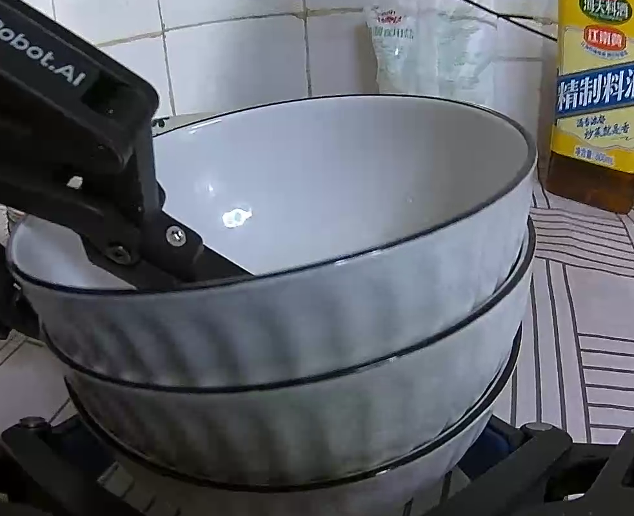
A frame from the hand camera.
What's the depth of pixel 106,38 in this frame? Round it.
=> 45 cm
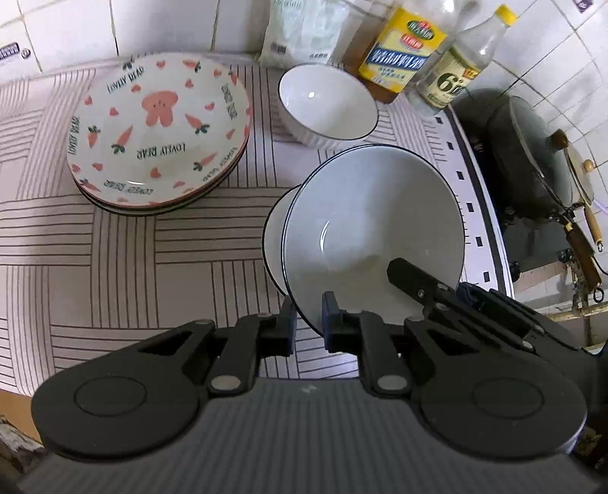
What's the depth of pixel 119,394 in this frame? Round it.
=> 5 cm
